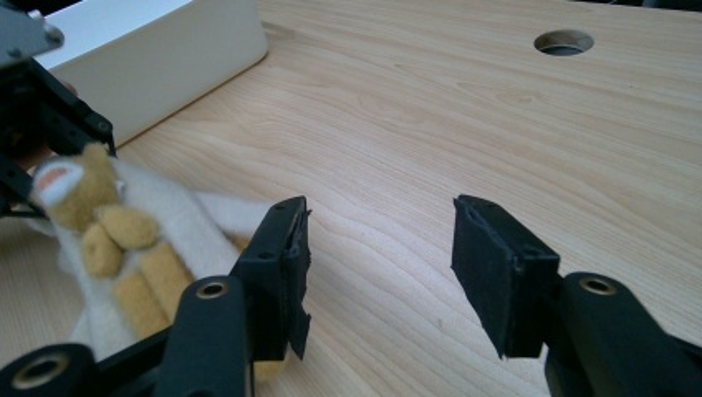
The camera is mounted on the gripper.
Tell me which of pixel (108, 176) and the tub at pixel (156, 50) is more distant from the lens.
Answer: the tub at pixel (156, 50)
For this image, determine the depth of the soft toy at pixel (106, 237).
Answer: 16.6 centimetres
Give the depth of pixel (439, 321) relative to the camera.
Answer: 19.0 centimetres
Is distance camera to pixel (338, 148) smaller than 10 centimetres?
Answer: nope
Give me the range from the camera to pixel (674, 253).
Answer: 18.9 centimetres
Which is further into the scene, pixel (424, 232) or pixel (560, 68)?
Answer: pixel (560, 68)
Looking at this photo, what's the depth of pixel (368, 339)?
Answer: 19.1 centimetres
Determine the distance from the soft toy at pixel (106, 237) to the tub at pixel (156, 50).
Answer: 25.9 centimetres
